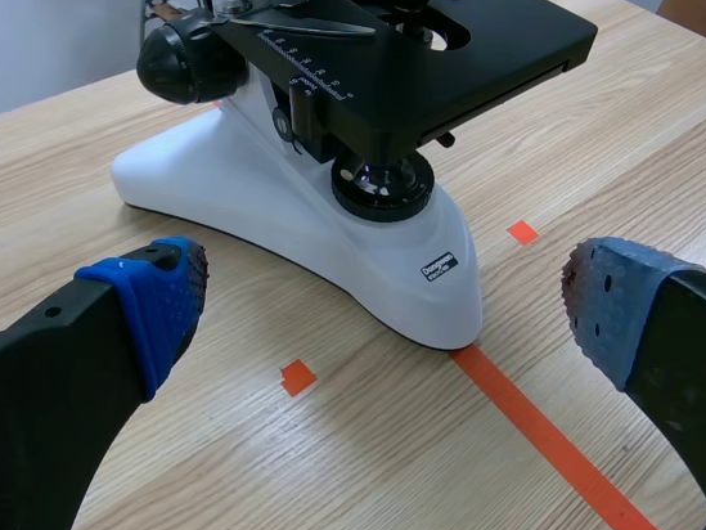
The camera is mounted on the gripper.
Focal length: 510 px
Q: From this vantage point, how far off is the surface at (161, 363)?
A: 10.2 cm
Q: Is the surface at (41, 476) nearer the camera than the surface at (224, 122), or is it the reverse?
A: The surface at (41, 476)
Q: What is the depth value of the surface at (404, 434)?
A: 30.1 cm
